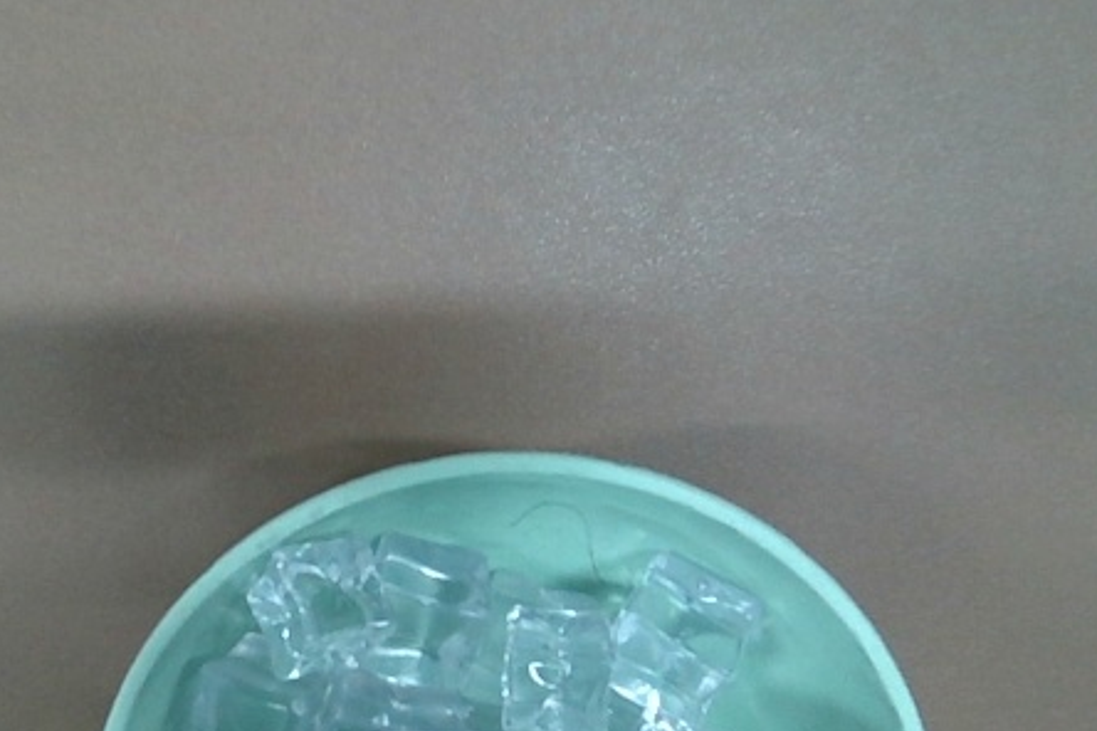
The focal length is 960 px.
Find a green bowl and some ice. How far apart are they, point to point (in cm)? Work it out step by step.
Green bowl: pixel (819, 717), depth ≈ 17.4 cm
Ice: pixel (562, 643), depth ≈ 18.1 cm
Difference in the image plane ≈ 4.8 cm
Depth difference = 18.1 - 17.4 = 0.7 cm
Distance = √(difference in the image plane² + depth difference²) = √(4.8² + 0.7²) = 4.9 cm
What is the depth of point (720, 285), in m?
0.188
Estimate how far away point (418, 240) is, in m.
0.187
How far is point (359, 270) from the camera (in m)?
0.188
